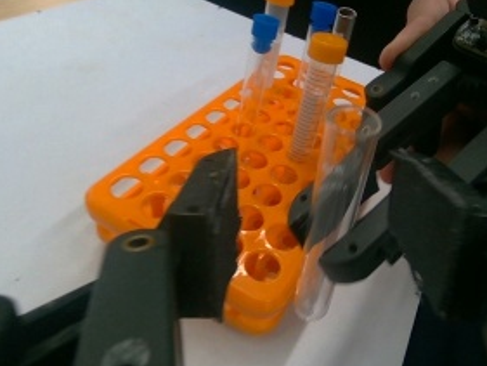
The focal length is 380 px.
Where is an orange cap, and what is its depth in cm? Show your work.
Position in the image: (330, 45)
Opposite edges: (309, 48), (345, 48)
Apparent span = 345 - 309 = 36 px
Physical span ≈ 2.0 cm
Depth = focal length * physical span / apparent span = 380 * 2.0 / 36 = 21.1 cm
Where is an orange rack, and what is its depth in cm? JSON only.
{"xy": [130, 196], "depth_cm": 20.9}
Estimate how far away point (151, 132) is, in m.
0.321
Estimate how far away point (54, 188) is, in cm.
26.1
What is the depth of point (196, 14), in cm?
51.3
